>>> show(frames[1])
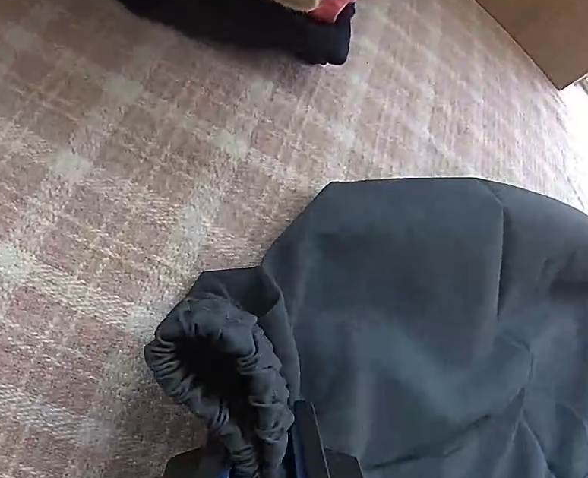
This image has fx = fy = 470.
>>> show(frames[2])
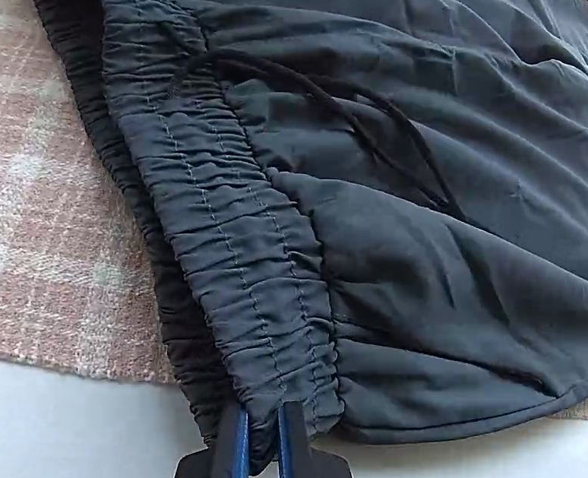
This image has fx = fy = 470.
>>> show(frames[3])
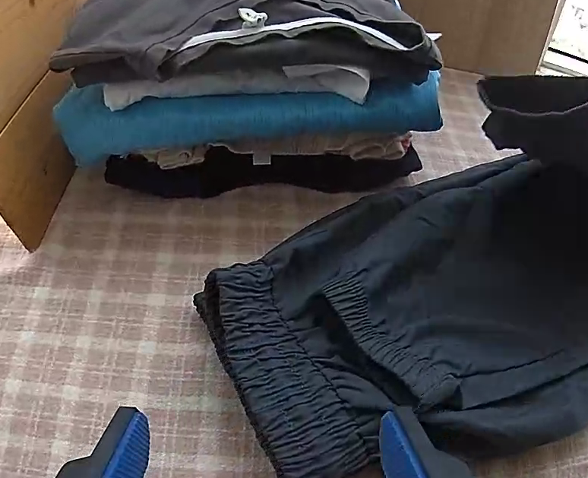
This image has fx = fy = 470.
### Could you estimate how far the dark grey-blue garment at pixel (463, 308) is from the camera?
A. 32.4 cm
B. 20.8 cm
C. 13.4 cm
A.

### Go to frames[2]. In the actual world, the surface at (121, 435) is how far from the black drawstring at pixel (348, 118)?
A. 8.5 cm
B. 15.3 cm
B.

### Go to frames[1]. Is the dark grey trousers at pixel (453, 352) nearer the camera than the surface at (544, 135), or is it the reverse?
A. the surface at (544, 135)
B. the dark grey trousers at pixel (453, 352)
B.

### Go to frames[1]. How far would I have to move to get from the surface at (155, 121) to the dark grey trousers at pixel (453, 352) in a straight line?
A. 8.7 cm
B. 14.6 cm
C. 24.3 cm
B.

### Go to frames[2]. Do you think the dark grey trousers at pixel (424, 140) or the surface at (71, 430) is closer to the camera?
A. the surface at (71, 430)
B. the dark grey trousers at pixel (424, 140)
A.

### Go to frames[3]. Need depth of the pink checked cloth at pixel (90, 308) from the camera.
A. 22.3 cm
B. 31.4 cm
B.

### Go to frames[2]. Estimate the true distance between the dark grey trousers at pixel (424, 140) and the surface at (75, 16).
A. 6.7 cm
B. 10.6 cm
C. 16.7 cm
C.

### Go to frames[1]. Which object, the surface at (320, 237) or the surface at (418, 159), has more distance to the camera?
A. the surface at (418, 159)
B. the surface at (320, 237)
A.

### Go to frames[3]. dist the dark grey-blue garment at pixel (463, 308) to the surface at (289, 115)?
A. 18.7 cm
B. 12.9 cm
A.

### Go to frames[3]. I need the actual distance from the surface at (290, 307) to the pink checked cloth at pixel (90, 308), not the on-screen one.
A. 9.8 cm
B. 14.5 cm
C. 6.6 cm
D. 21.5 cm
B.

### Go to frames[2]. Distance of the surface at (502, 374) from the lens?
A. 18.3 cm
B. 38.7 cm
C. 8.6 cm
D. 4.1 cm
A.

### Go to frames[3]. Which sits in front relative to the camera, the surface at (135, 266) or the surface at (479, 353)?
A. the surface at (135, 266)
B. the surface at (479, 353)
B.

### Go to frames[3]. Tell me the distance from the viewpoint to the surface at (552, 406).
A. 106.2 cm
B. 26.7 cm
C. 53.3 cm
B.

